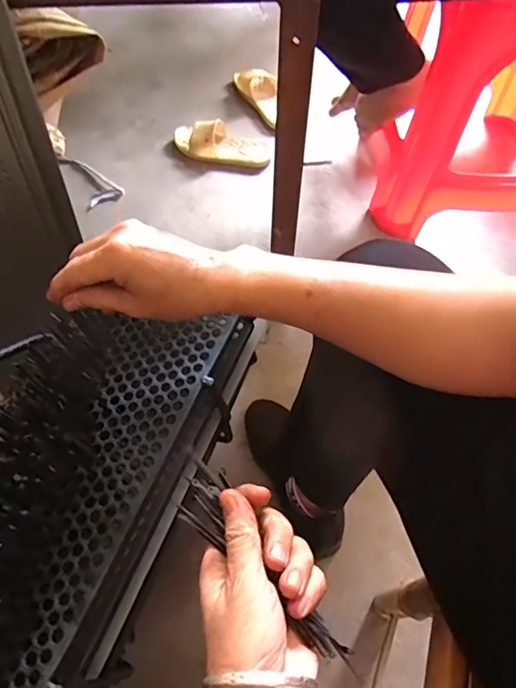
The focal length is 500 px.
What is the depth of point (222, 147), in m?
1.111
